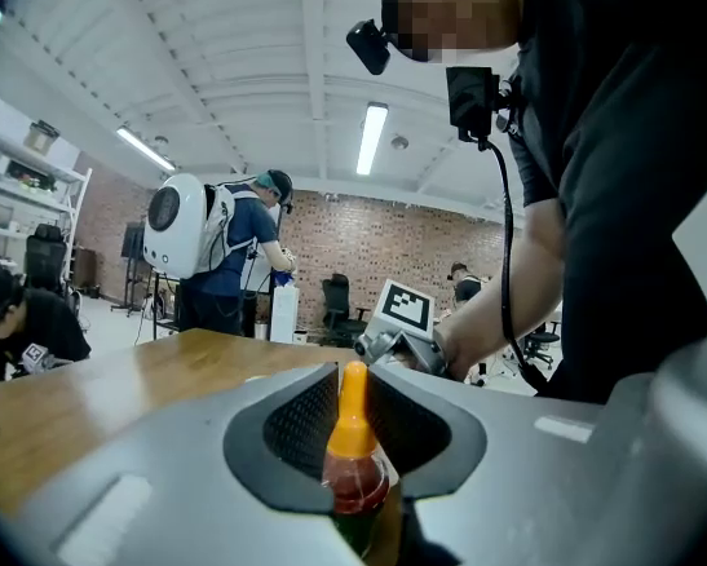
| viewer distance to point <313, 328> (m) | 3.11 |
| far object point <261, 225> vs point <299, 172> | point <299, 172> |
| distance from camera to point <202, 169> (m) | 2.92 |
| point <402, 163> depth (from camera) (m) | 2.84 |
| distance from camera to point <213, 362> (m) | 0.42 |
| measured depth of point <350, 204> (m) | 3.27 |
